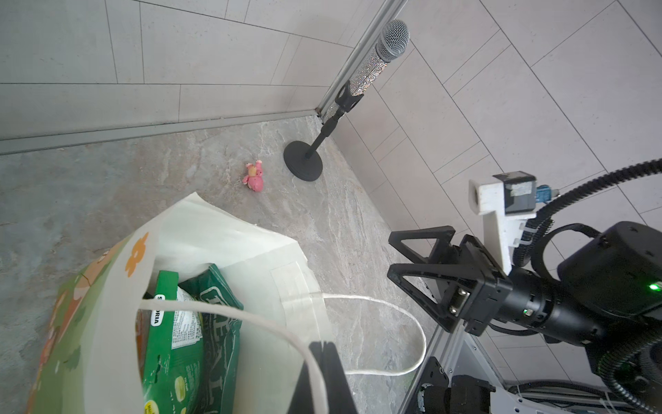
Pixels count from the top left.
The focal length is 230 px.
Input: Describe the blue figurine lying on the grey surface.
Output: The small figurine on the grey surface is pink, not blue.
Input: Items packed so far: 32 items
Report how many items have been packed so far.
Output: So far, 32 items have been packed.
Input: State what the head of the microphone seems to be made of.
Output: The microphone's head seems to be made of metal mesh.
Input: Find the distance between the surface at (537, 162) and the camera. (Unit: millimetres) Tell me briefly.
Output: The surface at (537, 162) sits about 512mm away.
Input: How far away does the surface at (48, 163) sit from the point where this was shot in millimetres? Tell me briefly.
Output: I'd estimate 341mm.
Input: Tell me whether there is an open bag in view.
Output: Yes, there is.
